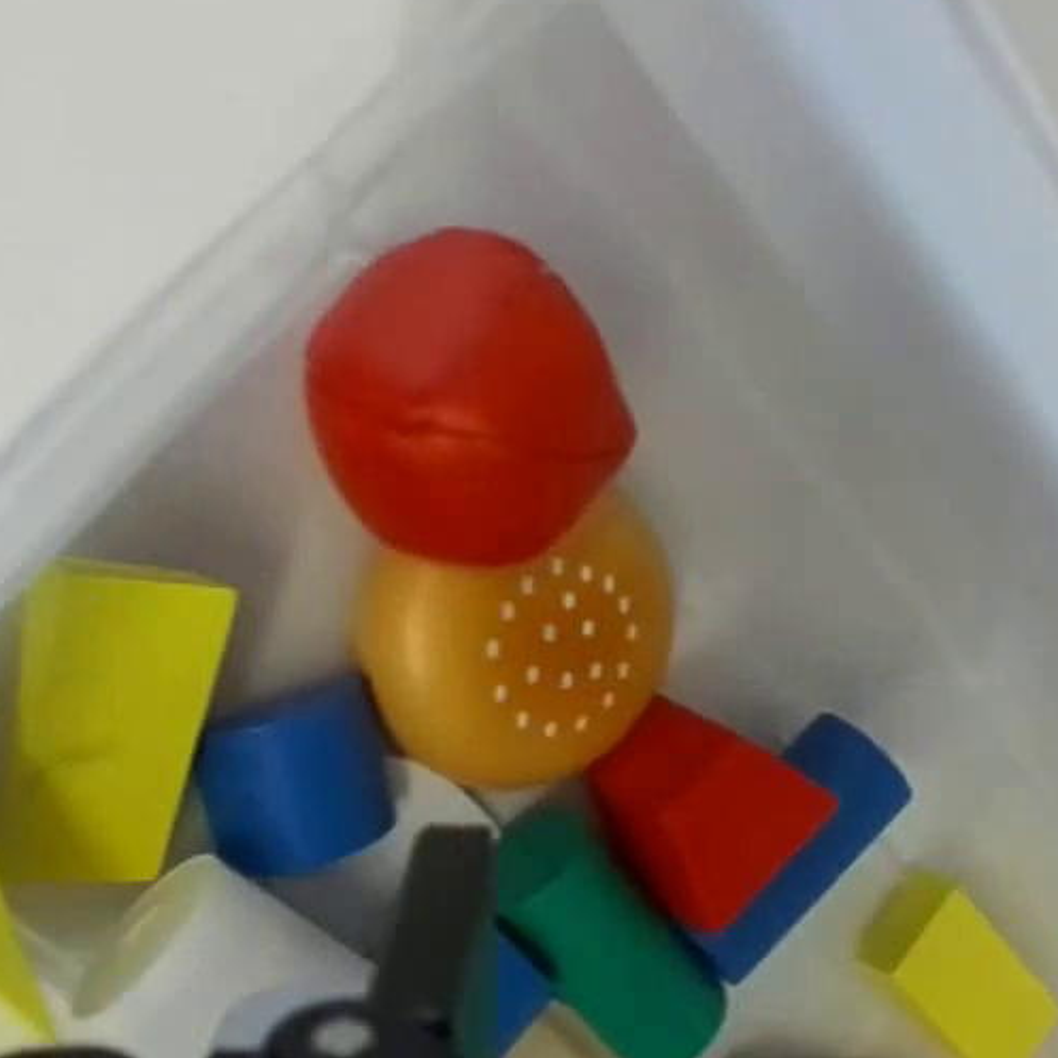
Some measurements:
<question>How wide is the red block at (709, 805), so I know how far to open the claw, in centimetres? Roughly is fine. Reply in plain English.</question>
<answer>The breadth of the red block at (709, 805) is about 4 centimetres.</answer>
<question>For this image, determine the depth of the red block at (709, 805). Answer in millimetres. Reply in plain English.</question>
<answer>The red block at (709, 805) is at a depth of 321 millimetres.</answer>
